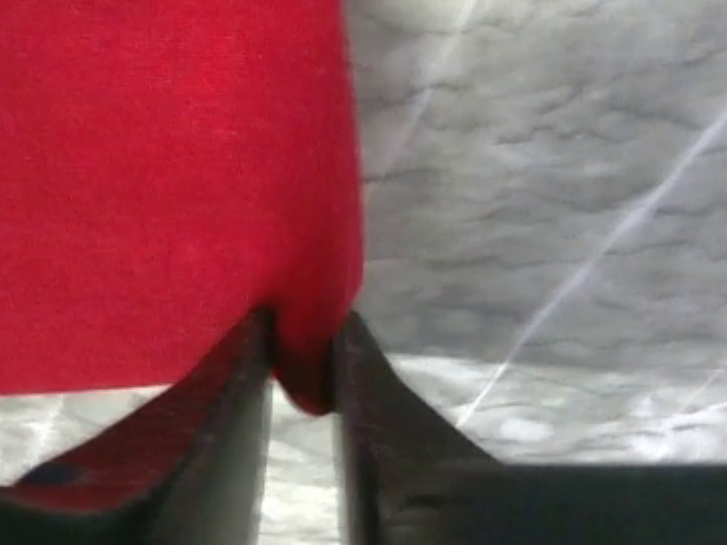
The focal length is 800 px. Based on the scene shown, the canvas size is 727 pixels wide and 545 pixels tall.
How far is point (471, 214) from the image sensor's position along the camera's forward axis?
134mm

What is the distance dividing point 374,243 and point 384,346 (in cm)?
2.4

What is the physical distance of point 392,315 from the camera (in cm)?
14.9

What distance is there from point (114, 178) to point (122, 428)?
0.05 meters

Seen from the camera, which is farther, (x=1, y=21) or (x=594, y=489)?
(x=1, y=21)

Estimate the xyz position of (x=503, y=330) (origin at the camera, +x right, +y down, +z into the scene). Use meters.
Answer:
(0.026, 0.010, 0.148)

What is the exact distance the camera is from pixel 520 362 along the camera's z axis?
0.15 metres

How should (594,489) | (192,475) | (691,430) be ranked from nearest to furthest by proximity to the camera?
1. (594,489)
2. (192,475)
3. (691,430)

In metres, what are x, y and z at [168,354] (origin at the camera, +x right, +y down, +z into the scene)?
(-0.037, 0.015, 0.151)

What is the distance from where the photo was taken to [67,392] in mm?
170

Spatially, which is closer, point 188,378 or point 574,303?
point 188,378

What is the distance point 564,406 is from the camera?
0.16 metres

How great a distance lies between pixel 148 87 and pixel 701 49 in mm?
81

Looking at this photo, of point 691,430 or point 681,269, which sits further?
point 691,430

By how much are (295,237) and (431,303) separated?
0.03 meters

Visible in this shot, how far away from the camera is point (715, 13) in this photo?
0.11 metres

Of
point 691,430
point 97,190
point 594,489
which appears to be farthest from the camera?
point 691,430

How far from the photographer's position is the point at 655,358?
5.84 inches

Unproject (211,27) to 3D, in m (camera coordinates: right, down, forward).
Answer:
(-0.022, -0.035, 0.110)

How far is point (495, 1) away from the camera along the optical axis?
0.368 feet

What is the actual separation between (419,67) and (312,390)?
0.06m

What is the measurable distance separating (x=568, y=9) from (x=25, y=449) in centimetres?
15.3

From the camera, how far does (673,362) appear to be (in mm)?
149
